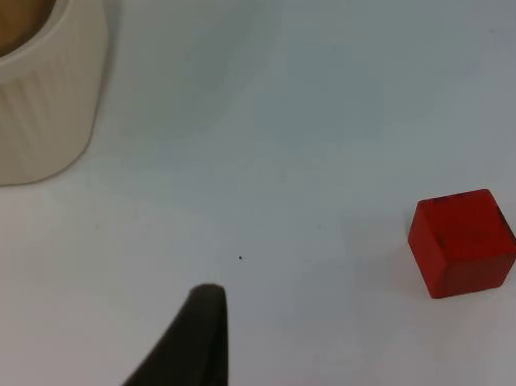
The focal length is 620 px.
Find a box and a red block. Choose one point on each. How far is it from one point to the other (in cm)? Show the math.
Box: pixel (15, 116), depth ~ 42.1 cm
Red block: pixel (463, 243), depth ~ 37.2 cm
Difference across the image ~ 29.6 cm
Depth difference = 42.1 - 37.2 = 4.9 cm
Total distance = sqrt(difference across the image**2 + depth difference**2) = sqrt(29.6**2 + 4.9**2) = 30.0 cm
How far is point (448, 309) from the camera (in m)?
0.399
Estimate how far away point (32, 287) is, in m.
0.421
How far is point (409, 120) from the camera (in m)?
0.513
